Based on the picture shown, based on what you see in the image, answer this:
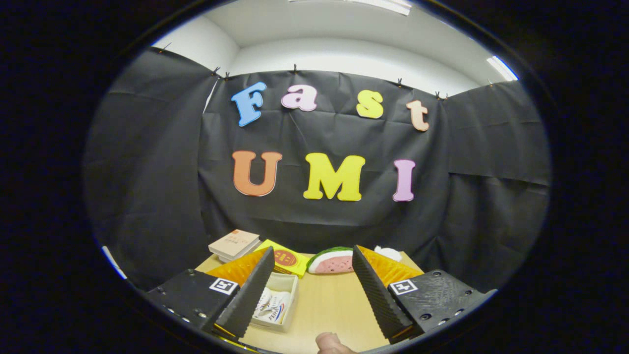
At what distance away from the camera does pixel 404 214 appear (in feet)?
2.963

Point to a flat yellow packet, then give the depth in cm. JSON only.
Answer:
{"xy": [287, 259], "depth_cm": 64.2}

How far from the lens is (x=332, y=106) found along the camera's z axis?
884mm

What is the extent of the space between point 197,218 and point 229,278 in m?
1.105

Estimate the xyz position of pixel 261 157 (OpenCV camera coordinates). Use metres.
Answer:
(-0.336, -0.157, 0.877)

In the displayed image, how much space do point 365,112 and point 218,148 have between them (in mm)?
979

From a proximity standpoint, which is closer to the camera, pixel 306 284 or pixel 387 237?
pixel 306 284

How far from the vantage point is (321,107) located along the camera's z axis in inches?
34.67

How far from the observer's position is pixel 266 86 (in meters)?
0.861

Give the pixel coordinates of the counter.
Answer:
(324, 305)

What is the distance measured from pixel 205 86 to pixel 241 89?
1.342 ft

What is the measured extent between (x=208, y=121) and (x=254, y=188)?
66.2cm

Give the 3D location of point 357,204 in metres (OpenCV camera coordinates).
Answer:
(0.219, 0.157, 0.890)

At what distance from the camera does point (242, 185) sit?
87.0 cm

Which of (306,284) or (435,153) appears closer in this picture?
(306,284)

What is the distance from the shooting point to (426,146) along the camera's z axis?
2.857 ft

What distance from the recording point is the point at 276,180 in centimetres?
88.1

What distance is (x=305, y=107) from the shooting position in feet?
2.859

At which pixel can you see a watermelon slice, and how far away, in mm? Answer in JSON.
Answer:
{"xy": [330, 260], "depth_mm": 633}

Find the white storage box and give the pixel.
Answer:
[275,302]
